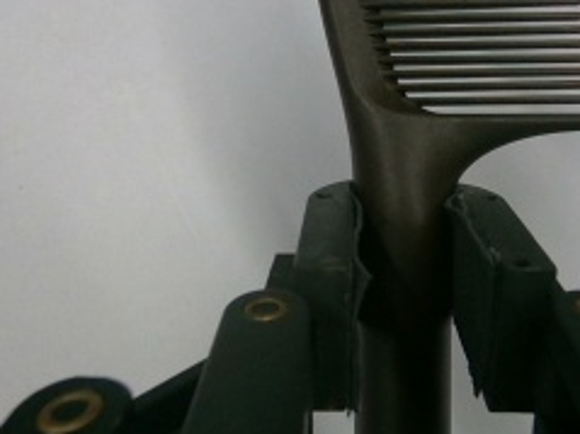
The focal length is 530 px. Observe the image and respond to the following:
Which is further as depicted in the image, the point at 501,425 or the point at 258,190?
the point at 258,190

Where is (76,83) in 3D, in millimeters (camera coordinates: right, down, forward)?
(-70, -44, 182)

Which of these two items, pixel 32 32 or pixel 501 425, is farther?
pixel 32 32

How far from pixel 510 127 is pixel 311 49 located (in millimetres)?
109

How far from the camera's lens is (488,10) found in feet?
0.277

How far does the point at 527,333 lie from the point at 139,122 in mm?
142

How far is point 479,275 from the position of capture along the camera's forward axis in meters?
0.075

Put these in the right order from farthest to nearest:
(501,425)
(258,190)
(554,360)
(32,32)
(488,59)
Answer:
1. (32,32)
2. (258,190)
3. (501,425)
4. (488,59)
5. (554,360)

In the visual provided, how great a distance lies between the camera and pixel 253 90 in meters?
0.176

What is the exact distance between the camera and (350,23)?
90 mm

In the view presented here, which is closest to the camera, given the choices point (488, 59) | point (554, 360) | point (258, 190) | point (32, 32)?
point (554, 360)

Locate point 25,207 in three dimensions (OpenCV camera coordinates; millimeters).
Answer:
(-80, -3, 173)

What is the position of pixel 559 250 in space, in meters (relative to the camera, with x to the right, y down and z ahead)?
(0.083, 0.011, 0.154)

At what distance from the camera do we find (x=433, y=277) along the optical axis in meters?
0.088

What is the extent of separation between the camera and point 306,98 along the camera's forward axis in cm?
17.4

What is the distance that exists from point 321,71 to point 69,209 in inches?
3.58

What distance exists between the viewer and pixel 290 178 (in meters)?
0.168

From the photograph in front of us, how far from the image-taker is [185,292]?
0.533 feet

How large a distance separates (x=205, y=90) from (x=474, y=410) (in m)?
0.130

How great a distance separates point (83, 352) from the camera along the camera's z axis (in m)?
0.161

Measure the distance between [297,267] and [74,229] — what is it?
11.6 centimetres

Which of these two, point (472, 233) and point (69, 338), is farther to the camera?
point (69, 338)
